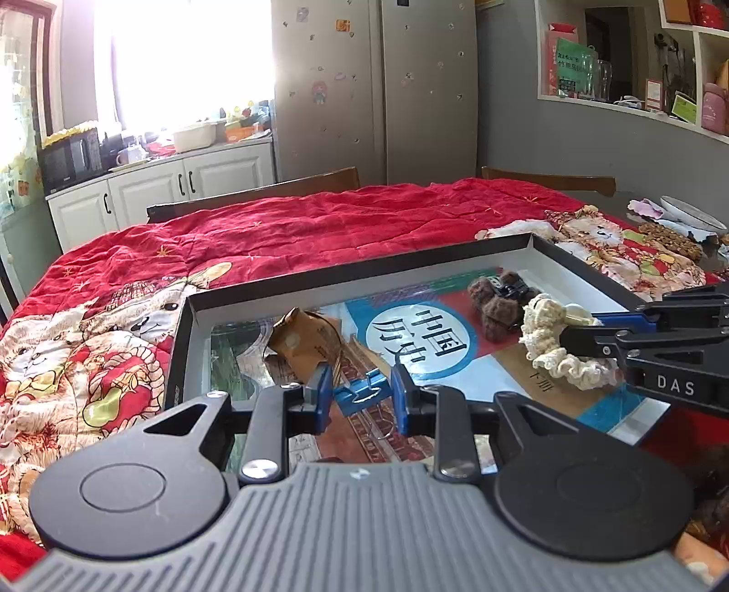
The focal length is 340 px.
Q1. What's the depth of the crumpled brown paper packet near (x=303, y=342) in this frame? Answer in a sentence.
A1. The distance from the camera to the crumpled brown paper packet near (x=303, y=342) is 7.1 inches.

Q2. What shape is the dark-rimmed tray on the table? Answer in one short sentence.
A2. The tray is rectangular.

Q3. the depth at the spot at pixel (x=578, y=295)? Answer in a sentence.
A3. The distance from the camera to the spot at pixel (x=578, y=295) comes out to 10.1 inches.

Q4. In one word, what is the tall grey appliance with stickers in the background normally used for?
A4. Refrigeration

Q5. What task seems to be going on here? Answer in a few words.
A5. Handling small items in a tray

